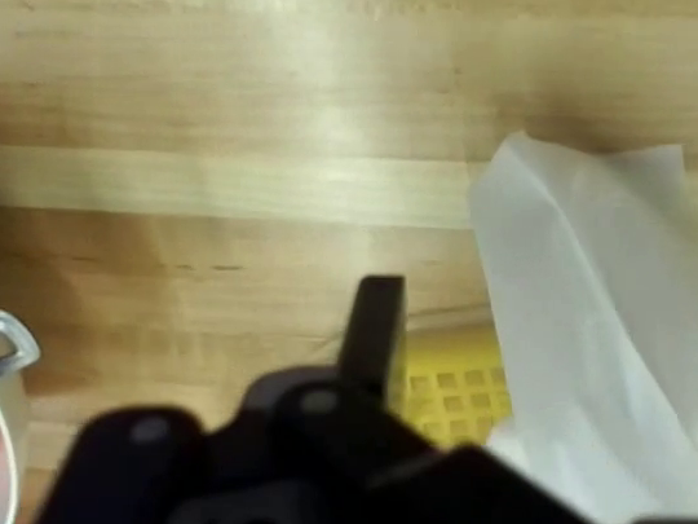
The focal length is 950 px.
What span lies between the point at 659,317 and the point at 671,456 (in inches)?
1.59

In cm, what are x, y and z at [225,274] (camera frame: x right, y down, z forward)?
(-4.7, 0.5, 38.7)

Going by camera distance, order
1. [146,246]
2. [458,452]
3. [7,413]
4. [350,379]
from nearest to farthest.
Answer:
[458,452]
[350,379]
[7,413]
[146,246]

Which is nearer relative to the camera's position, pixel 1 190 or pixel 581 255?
pixel 581 255

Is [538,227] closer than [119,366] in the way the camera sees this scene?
Yes

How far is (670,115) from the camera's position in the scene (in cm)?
30.4

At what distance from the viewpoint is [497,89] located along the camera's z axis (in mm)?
318

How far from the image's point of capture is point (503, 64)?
1.029ft

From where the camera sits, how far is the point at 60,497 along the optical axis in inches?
4.09

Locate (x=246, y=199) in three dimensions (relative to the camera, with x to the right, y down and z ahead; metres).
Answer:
(-0.038, -0.024, 0.368)

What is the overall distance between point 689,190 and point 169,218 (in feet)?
0.648

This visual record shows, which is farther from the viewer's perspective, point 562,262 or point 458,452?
point 562,262

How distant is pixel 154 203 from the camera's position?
1.250ft

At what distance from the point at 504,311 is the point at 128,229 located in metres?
0.166

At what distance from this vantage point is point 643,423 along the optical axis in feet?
0.874

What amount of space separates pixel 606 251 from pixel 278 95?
0.134 m

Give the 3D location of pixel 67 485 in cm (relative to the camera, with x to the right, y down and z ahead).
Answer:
(-2.9, 2.3, 10.5)

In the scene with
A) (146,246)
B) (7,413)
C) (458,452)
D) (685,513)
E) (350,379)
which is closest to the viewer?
(458,452)

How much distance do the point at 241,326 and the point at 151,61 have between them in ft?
0.365

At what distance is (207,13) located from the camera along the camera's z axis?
0.338 metres

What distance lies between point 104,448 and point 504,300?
0.200m

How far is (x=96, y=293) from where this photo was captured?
1.343ft

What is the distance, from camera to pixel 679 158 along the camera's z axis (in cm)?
30.9
